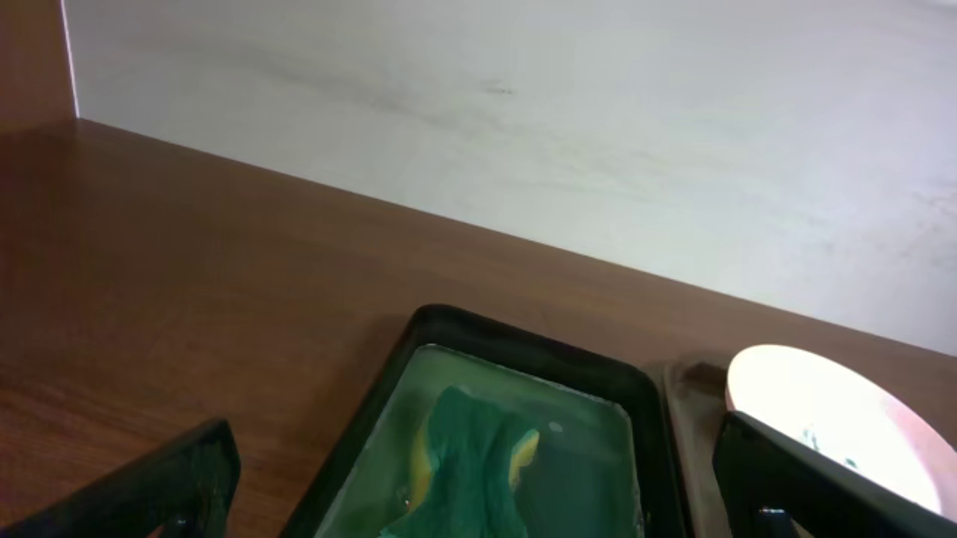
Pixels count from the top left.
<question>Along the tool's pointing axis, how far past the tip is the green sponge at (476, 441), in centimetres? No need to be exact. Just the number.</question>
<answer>14</answer>
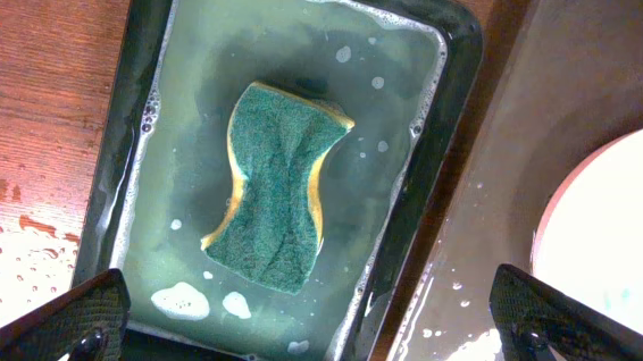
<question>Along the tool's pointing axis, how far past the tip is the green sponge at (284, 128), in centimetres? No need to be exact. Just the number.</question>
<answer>13</answer>
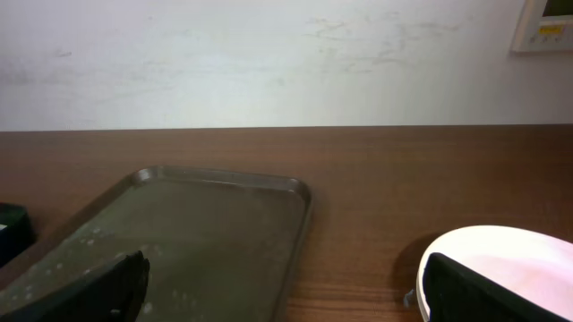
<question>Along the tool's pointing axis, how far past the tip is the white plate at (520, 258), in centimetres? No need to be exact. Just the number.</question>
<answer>15</answer>
